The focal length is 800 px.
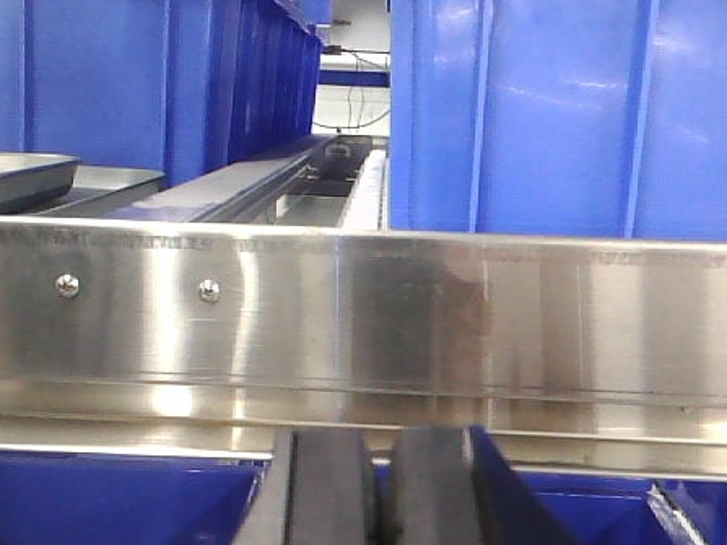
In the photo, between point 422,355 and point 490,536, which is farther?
point 422,355

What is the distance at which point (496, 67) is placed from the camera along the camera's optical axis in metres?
0.32

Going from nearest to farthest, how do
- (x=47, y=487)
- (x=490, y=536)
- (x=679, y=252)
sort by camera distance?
(x=490, y=536) → (x=679, y=252) → (x=47, y=487)

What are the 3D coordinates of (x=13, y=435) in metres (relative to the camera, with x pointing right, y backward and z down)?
(-0.141, -0.330, 0.066)

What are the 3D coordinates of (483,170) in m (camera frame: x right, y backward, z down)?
(0.049, -0.330, -0.042)

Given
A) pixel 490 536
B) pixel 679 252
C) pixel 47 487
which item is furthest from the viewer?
pixel 47 487

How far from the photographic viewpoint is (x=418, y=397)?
31.8 centimetres

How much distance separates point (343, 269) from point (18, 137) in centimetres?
35.4

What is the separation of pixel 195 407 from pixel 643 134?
20.9cm

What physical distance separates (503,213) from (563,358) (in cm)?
6.4

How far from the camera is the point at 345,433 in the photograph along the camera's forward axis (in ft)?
0.36

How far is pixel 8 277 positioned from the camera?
1.041 ft

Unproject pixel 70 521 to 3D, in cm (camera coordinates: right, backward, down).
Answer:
(-32.7, -91.3, 27.8)

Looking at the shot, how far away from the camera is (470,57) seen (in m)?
0.32

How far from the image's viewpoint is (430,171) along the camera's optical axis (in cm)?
33.8

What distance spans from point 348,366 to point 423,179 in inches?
3.37

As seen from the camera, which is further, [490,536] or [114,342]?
[114,342]

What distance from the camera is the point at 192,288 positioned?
1.042ft

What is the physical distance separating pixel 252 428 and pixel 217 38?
13.83 inches

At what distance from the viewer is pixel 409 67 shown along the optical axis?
333 mm

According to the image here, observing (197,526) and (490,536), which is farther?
(197,526)

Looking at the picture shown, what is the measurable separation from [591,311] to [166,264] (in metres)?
0.17

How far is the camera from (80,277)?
31.7 cm
